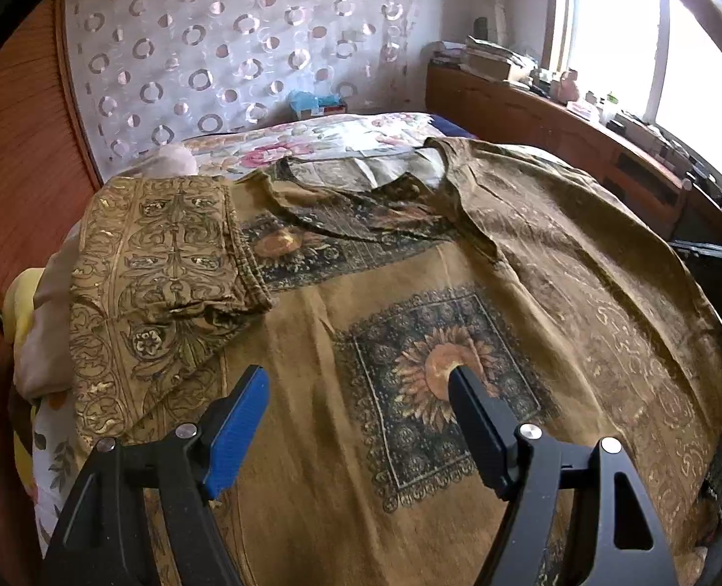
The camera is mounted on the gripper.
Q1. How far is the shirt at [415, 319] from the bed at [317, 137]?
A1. 109.9 cm.

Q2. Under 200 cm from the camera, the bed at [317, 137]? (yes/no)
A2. Yes.

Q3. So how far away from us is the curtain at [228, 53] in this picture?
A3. 124.9 cm.

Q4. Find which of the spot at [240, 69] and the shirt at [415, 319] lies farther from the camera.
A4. The spot at [240, 69].

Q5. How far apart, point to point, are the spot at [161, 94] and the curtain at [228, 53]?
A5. 47.0 cm.

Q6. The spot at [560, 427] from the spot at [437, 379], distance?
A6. 7.3 cm.

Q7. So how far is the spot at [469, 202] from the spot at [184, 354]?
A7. 23.8 cm.

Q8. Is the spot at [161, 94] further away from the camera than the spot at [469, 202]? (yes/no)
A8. Yes.

